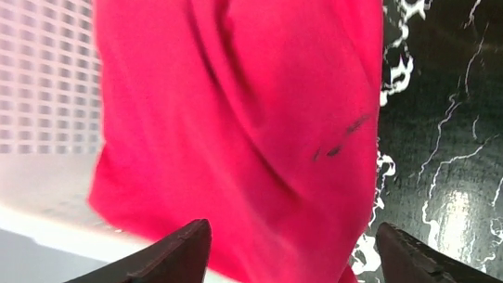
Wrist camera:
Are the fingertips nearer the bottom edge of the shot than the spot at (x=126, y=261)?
Nope.
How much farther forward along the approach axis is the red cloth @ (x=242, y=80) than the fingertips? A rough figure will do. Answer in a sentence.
The forward offset of the red cloth @ (x=242, y=80) from the gripper's fingertips along the tool axis is 3 in.
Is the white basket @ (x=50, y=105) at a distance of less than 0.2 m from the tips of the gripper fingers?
Nope.
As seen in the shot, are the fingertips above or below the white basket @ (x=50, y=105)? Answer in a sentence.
The fingertips appear below the white basket @ (x=50, y=105) in the shot.
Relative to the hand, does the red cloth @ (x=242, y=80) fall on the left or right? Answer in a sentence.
Relative to the gripper, the red cloth @ (x=242, y=80) is on the left.
